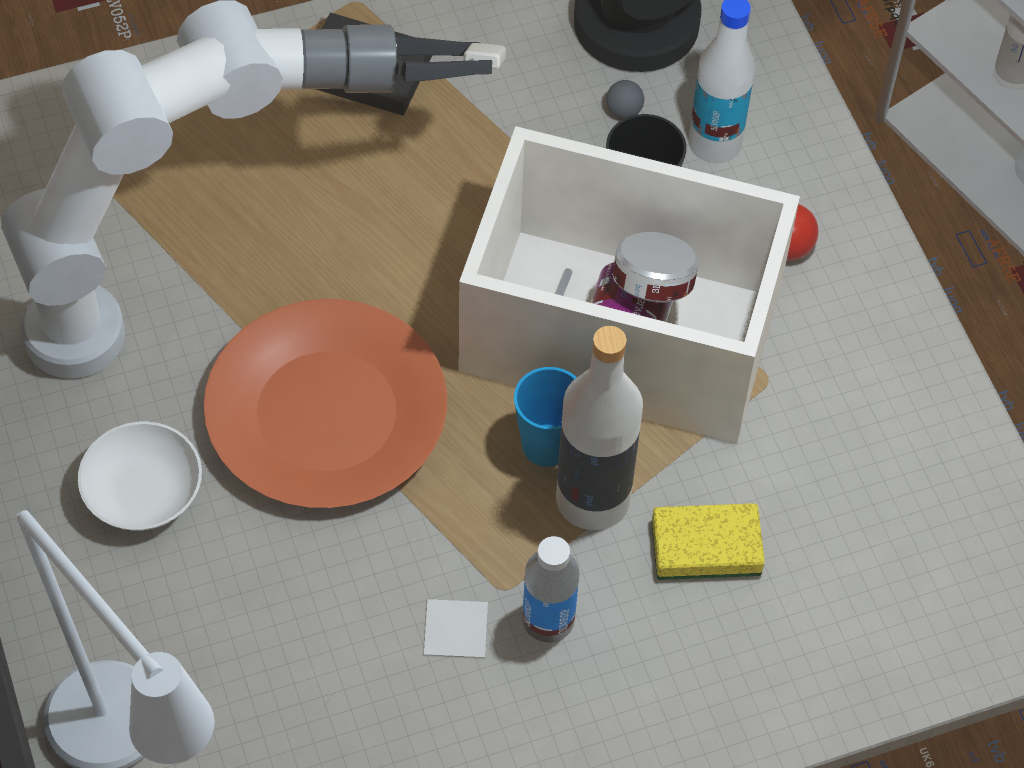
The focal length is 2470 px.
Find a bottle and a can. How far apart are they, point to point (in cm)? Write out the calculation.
Bottle: pixel (599, 438), depth ≈ 233.0 cm
Can: pixel (655, 267), depth ≈ 248.7 cm
Difference across the image ≈ 18.0 cm
Depth difference = 248.7 - 233.0 = 15.7 cm
Straight-line distance = √(difference across the image² + depth difference²) = √(18.0² + 15.7²) = 23.9 cm
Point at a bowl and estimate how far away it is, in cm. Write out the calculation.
Position in the image: (139, 475)
Edges: (78, 476), (201, 476)
Span in pixels = 201 - 78 = 123 px
Actual span ≈ 12.3 cm
Distance from the camera = focal length · actual span / span in pixels = 2470 · 12.3 / 123 = 247.0 cm
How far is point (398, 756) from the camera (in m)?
2.36
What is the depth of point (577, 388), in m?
2.32
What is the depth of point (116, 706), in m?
2.36
